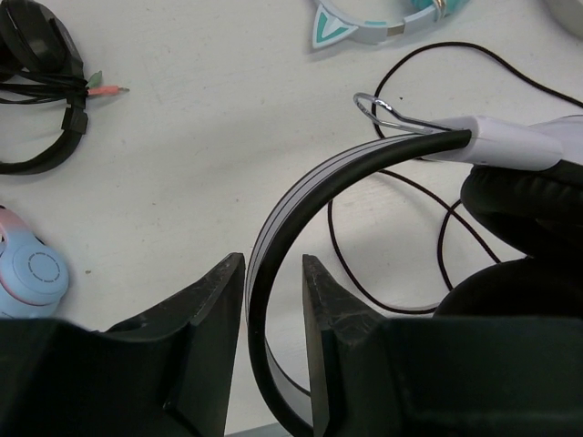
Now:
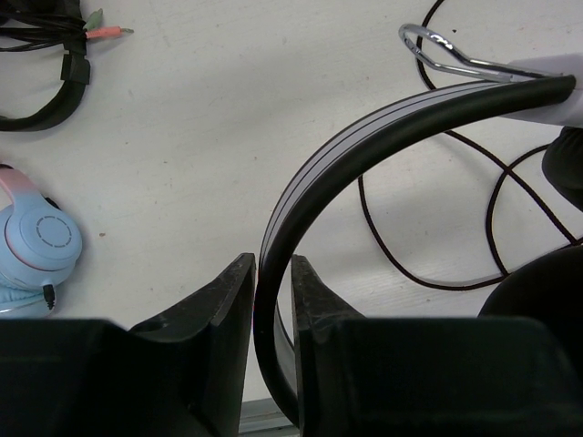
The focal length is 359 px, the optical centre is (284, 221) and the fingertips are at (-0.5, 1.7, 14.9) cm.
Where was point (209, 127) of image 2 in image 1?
[196, 172]
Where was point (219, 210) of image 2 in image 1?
[203, 247]
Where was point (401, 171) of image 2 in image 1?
[364, 211]
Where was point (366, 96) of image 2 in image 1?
[332, 148]
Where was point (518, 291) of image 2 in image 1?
[467, 296]
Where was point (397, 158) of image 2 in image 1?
[360, 200]
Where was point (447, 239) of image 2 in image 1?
[406, 269]
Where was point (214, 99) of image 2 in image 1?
[200, 149]
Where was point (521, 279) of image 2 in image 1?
[468, 287]
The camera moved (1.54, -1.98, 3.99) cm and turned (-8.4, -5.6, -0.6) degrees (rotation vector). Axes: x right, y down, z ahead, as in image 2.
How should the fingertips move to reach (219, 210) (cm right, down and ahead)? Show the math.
Same point in image 1: (203, 247)
Lens distortion: small
With the camera's turn undone = (203, 247) rotated by (8.4, 5.6, 0.6) degrees = (239, 194)
Disparity in x = 239 − 219 = 20 px
Pixels from centre = 239 − 284 = -45 px
Depth = (focal length × move right − pixels from centre × move ahead) ÷ disparity = (359 × 1.54 − (-45) × 3.99) ÷ 20 = (552.86 − (-179.55)) ÷ 20 = 732.41 ÷ 20 = 36.6 cm
Right of the camera = (x − centre x) × depth ÷ focal length = (219 − 284) × 36.6 ÷ 359 = -6.6 cm
Down from the camera = (y − centre y) × depth ÷ focal length = (210 − 221) × 36.6 ÷ 359 = -1.1 cm
From the fingertips = (right, down, depth) − fingertips = (-6.6, -1.1, 36.6) − (-0.5, 1.7, 14.9) = (-6.1, -2.8, 21.7) cm
Is that point where the fingertips would close? no
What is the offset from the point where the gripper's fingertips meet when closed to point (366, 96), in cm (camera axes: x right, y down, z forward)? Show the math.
Same point in image 1: (332, 148)
Lens distortion: small
With the camera's turn undone = (332, 148) rotated by (8.4, 5.6, 0.6) degrees = (372, 90)
Disparity in x = 372 − 366 = 6 px, too small to triangulate
Depth by eye ≈ 34.2 cm
Right of the camera ≈ 7.9 cm
Down from the camera ≈ -12.1 cm
From the fingertips = (right, down, depth) − fingertips = (7.9, -12.1, 34.2) − (-0.5, 1.7, 14.9) = (8.4, -13.8, 19.3) cm
Is that point where the fingertips would close? no
